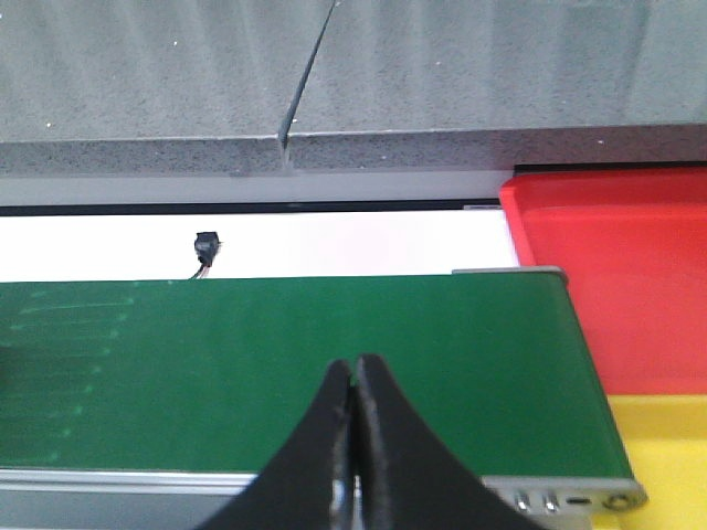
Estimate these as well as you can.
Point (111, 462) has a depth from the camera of 29.7cm.
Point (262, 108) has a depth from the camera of 55.7cm.
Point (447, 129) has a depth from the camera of 49.8cm.
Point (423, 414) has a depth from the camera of 30.4cm.
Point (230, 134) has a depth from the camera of 51.7cm.
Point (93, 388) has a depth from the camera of 33.4cm.
